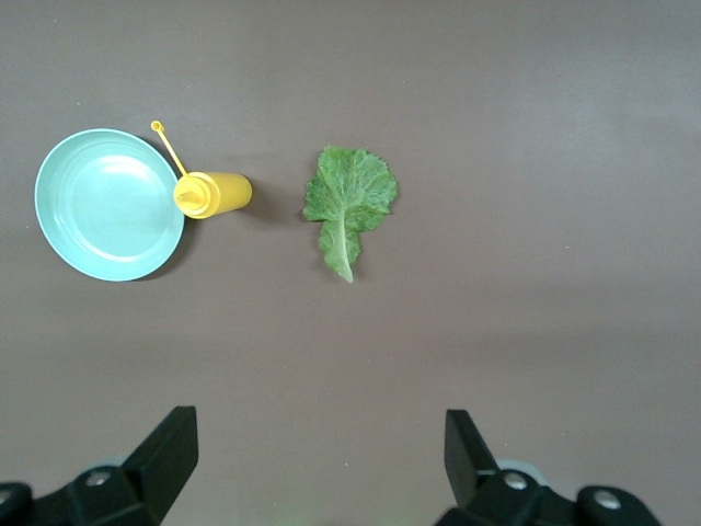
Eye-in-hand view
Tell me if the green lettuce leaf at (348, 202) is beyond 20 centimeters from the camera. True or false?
True.
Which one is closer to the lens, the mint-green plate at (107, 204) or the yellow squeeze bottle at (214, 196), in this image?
yellow squeeze bottle
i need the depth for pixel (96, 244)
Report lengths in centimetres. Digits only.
58.0
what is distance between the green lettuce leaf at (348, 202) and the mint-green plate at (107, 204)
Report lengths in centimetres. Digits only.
32.8
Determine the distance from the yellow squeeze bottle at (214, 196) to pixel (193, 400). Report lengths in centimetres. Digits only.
34.9
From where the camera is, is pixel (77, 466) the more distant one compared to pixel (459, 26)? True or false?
True.
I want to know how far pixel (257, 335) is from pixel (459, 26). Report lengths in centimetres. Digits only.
48.7
